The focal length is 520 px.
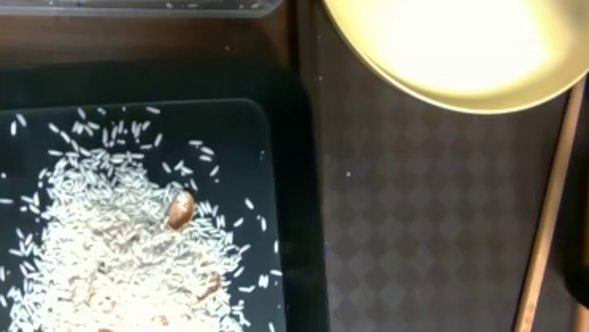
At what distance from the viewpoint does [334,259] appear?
10.90 inches

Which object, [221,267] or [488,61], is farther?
[488,61]

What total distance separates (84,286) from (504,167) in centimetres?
23.7

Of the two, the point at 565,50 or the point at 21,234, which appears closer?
the point at 21,234

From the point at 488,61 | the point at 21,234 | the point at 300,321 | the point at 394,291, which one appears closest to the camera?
the point at 21,234

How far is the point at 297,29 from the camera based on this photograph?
28.5 cm

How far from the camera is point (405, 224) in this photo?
0.290 metres

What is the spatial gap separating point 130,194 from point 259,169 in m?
0.068

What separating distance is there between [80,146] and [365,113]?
0.152 m

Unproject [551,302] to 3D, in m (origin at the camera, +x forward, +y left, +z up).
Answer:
(0.310, -0.143, -0.078)

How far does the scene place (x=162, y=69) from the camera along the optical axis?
23.9 cm

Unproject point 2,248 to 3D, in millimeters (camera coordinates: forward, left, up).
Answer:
(230, 141, -39)

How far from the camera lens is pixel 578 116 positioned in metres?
0.327

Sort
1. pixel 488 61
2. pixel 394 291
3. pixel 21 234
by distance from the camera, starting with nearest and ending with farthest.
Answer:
1. pixel 21 234
2. pixel 394 291
3. pixel 488 61

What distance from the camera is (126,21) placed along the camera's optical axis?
26.1 centimetres

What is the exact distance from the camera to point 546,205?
0.313 meters

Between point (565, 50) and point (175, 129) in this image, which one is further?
point (565, 50)

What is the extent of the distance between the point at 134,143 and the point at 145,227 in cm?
4.3

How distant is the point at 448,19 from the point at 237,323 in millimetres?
203

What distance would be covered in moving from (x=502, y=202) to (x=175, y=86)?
0.192m

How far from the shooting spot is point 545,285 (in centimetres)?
31.0

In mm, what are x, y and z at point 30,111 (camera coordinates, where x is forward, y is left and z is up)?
(241, 130, 27)

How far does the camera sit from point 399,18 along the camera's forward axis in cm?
30.2
